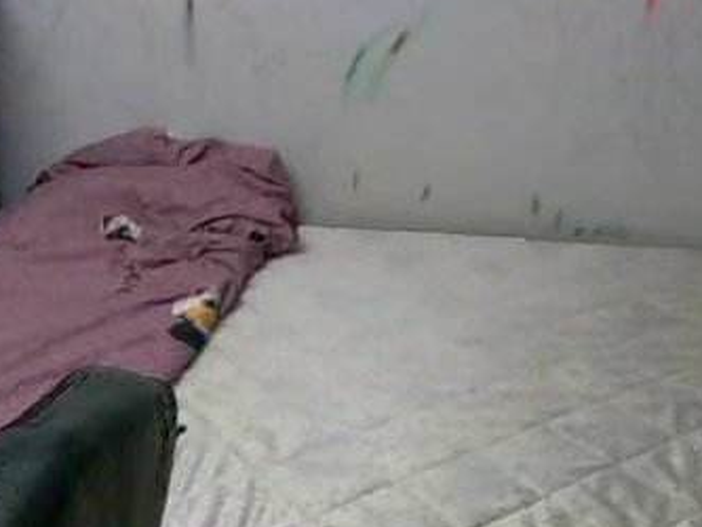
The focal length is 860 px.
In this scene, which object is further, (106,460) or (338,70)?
(338,70)

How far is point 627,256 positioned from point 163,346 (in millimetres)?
702

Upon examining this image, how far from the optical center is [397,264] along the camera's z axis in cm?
125.9

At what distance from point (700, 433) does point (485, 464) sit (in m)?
0.23

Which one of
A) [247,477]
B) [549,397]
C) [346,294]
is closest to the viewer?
[247,477]

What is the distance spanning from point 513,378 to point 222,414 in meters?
0.32

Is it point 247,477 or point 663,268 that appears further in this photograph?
point 663,268

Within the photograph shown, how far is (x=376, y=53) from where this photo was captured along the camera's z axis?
134.0cm

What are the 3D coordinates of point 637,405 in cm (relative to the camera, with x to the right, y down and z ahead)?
(29.9, 14.8, 86.6)

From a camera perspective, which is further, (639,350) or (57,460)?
(639,350)

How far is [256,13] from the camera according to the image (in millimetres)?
1357

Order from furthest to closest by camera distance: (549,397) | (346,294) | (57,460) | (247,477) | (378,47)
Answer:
1. (378,47)
2. (346,294)
3. (549,397)
4. (247,477)
5. (57,460)

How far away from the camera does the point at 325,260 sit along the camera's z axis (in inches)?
50.11

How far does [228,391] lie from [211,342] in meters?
0.12

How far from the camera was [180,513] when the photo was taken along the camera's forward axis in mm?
727

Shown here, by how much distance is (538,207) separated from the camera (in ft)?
4.46

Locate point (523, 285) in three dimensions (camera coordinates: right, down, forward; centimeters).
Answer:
(24.0, 3.2, 117.5)

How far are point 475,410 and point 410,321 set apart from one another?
226 millimetres

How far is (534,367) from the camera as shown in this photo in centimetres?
95.0

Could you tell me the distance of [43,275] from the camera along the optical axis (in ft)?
3.71

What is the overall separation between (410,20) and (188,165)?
40.8 cm

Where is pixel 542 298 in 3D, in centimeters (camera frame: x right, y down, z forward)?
(25.8, 4.7, 113.5)

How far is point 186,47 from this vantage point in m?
1.40
